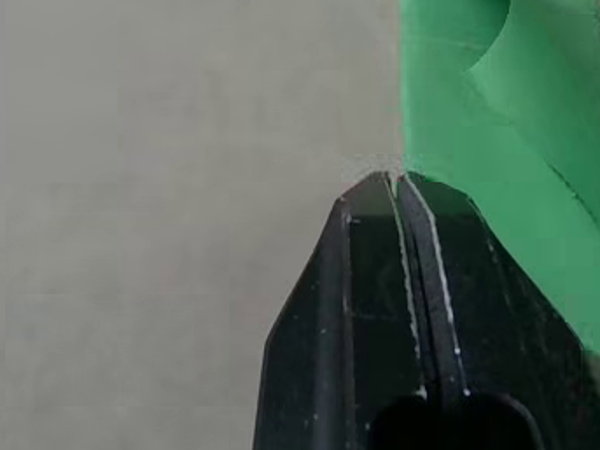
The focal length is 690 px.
(1) What's the camera's distance to the surface at 459,130?
[A] 1.7 in [B] 2.8 in [C] 7.6 in [D] 4.6 in
Solution: D
(2) distance camera the surface at 294,160
[A] 8.4 in [B] 4.2 in
Solution: B
(3) Compute the depth of the surface at 511,270 in camera coordinates.
[A] 2.8 in [B] 1.5 in
Solution: A
(4) the surface at 139,319 vs the surface at 298,337, which is further away
[A] the surface at 298,337 [B] the surface at 139,319
Solution: B
(5) I'd like to know which is nearer the camera: the surface at 546,161 or the surface at 383,240.
[A] the surface at 546,161 [B] the surface at 383,240
Solution: B
(6) What is the true 3D distance from the surface at 546,161 to the surface at 383,240?
[A] 2.1 in [B] 3.0 in
Solution: A
